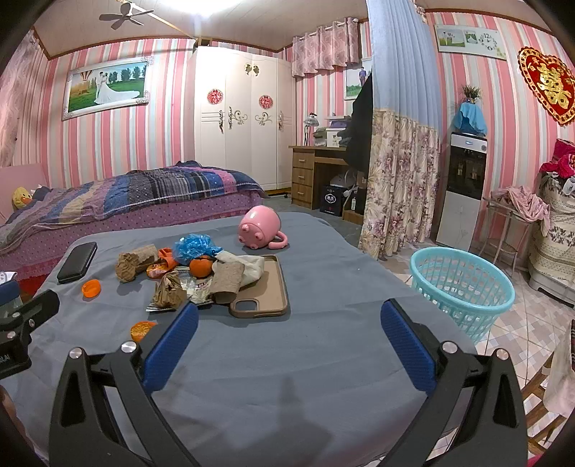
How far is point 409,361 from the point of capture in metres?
0.07

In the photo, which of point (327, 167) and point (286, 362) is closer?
point (286, 362)

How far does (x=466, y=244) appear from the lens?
147.0cm

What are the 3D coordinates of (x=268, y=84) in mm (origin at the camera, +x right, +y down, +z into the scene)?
(-280, -2160, 2621)

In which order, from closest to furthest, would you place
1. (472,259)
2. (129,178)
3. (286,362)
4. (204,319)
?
(286,362)
(204,319)
(472,259)
(129,178)

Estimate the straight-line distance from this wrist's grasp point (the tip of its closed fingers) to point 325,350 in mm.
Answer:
133

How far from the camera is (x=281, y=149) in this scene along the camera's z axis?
3103 mm

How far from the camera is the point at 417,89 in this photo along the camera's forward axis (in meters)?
1.08

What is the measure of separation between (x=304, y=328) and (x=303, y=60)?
3541 millimetres

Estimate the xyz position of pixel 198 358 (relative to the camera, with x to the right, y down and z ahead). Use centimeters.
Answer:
(-9.7, 13.3, 19.9)

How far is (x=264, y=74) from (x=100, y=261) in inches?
125.81

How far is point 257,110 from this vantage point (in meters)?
2.67

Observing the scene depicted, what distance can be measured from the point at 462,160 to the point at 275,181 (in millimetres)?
2481

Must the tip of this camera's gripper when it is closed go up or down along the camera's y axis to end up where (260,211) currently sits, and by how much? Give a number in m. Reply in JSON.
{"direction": "up", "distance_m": 0.088}

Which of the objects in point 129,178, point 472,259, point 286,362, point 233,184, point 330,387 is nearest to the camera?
point 330,387

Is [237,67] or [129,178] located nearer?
[129,178]

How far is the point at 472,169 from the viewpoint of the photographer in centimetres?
130.8

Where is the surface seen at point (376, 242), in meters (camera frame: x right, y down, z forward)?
(0.539, 0.039, 1.288)

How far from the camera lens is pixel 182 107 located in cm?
251.7

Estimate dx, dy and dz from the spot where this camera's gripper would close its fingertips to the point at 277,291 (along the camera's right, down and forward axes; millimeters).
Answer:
(-17, 45, 186)

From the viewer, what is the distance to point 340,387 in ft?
0.57

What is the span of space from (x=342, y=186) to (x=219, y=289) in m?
2.26

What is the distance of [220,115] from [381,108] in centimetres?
210.1

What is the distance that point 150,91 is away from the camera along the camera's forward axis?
2.12 metres

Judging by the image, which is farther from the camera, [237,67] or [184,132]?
[184,132]

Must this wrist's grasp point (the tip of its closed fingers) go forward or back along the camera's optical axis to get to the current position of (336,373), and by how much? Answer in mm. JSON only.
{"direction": "forward", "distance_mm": 61}

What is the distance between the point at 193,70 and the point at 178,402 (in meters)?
3.19
